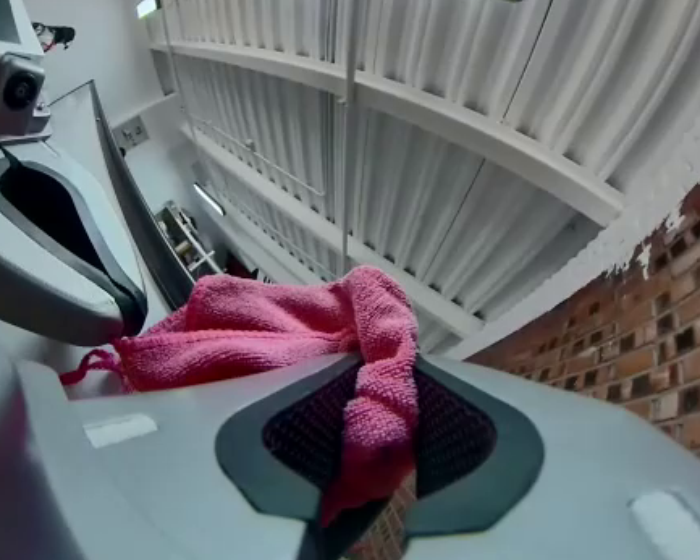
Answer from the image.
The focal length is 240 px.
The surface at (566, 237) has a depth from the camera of 0.9m.
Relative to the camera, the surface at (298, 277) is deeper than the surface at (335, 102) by 2.5m.
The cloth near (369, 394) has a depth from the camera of 0.1m.
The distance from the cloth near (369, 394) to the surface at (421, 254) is 1.8m.
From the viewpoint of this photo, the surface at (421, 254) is 1.8m away.
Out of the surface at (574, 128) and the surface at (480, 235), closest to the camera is the surface at (574, 128).
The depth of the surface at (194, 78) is 2.3m.
